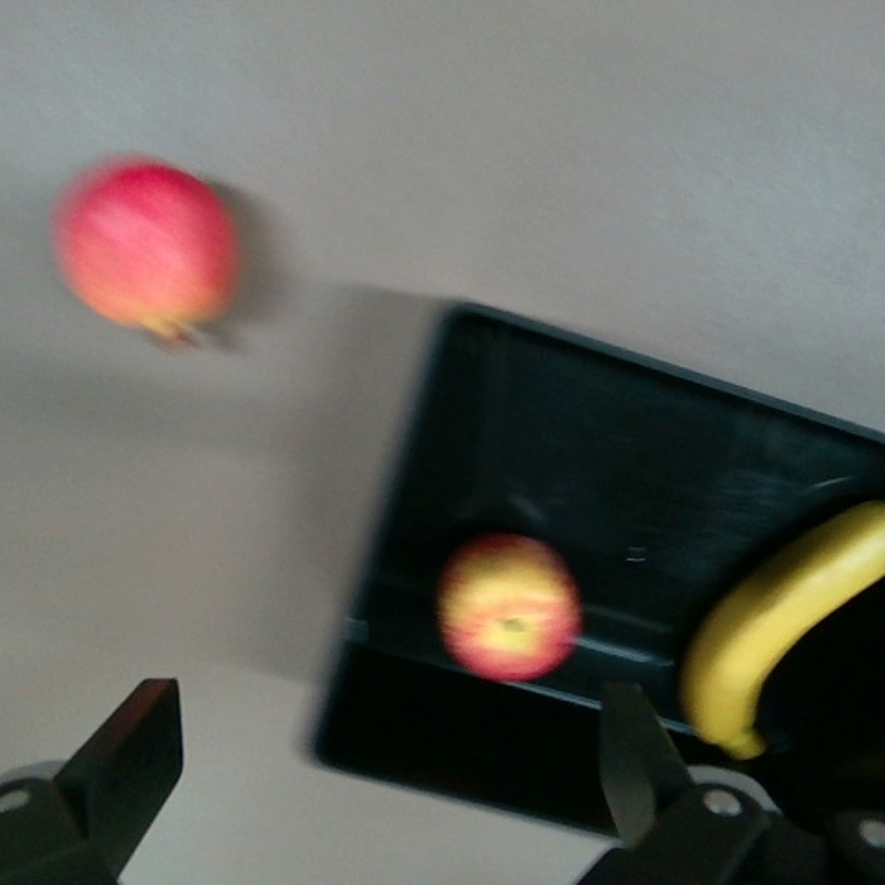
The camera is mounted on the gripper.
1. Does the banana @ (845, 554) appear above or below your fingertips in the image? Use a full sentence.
In the image, the banana @ (845, 554) is above the fingertips.
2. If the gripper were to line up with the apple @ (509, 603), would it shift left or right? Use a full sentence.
The apple @ (509, 603) is positioned to the gripper's right.
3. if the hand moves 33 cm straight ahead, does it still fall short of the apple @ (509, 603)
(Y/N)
N
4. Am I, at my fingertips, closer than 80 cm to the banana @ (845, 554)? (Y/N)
Y
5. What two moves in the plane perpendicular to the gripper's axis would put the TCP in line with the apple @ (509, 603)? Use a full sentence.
Aligning the claw with the apple @ (509, 603) in gripper coordinates takes 4.8 cm right and 3.4 cm down.
